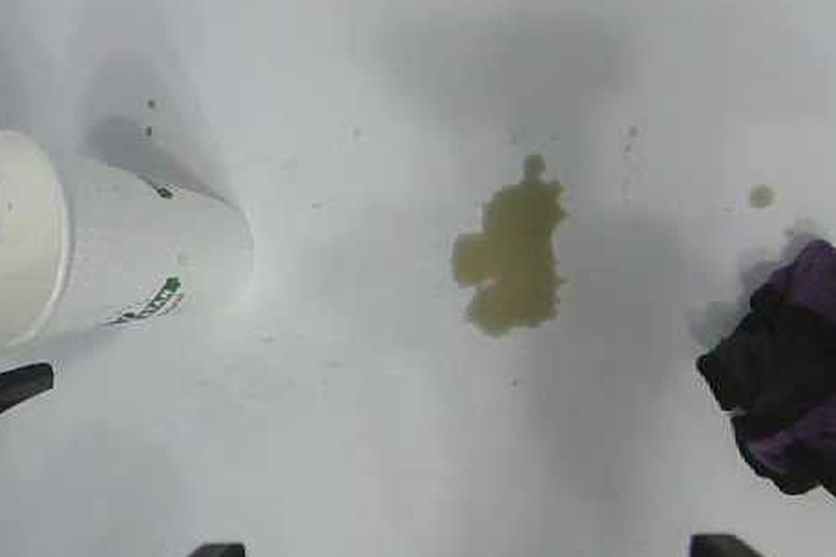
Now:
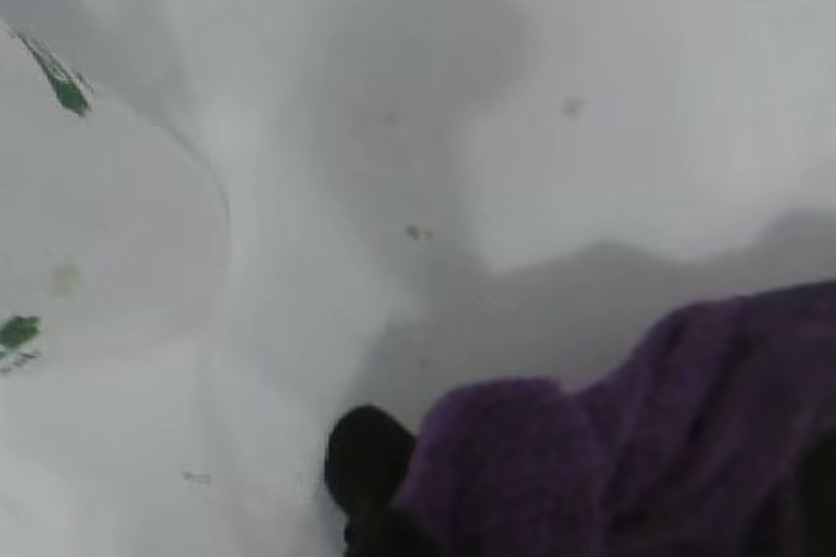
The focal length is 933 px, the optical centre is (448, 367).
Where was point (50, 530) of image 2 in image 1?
[205, 386]
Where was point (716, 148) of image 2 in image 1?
[415, 116]
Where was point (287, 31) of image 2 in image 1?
[241, 124]
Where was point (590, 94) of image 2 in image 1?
[364, 109]
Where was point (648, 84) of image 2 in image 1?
[384, 97]
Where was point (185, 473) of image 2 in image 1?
[251, 339]
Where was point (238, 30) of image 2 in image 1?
[221, 131]
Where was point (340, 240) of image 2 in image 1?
[285, 211]
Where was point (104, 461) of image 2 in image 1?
[218, 347]
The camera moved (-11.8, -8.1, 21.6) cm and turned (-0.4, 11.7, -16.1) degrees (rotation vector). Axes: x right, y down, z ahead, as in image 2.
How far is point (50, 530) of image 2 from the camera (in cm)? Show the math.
In image 1: (205, 386)
Lens distortion: small
Without the rotation = (205, 386) rotated by (0.4, -11.7, 16.1) degrees = (-5, 279)
Parallax in y = 279 - 530 = -251 px
Pixels from centre = 279 - 367 = -88 px
Depth = (focal length * move down - pixels from centre * move ahead) / parallax = (933 * (-8.1) - (-88) * 21.6) / (-251) = (-7557.3 - (-1900.8)) / (-251) = -5656.5 / (-251) = 22.5 cm
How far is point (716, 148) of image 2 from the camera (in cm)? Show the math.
In image 1: (415, 116)
Lens distortion: small
Without the rotation = (415, 116) rotated by (0.4, -11.7, 16.1) degrees = (297, 78)
Parallax in x = 297 - 716 = -419 px
Pixels from centre = 297 - 448 = -151 px
Depth = (focal length * move right - pixels from centre * move ahead) / parallax = (933 * (-11.8) - (-151) * 21.6) / (-419) = (-11009.4 - (-3261.6)) / (-419) = -7747.8 / (-419) = 18.5 cm
